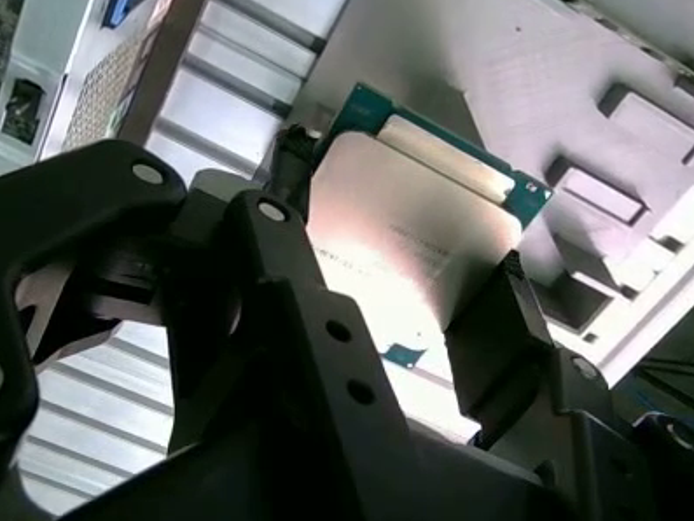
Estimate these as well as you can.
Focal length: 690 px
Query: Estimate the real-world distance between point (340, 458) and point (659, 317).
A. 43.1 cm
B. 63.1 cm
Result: A.
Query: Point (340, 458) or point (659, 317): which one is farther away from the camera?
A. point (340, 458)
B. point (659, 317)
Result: B.
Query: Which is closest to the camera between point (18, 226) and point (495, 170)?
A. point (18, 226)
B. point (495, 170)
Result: A.
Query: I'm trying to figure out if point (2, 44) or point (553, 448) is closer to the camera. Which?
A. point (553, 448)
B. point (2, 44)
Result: A.
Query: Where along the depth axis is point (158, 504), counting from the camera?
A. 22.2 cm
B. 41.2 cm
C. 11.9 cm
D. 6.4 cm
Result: D.
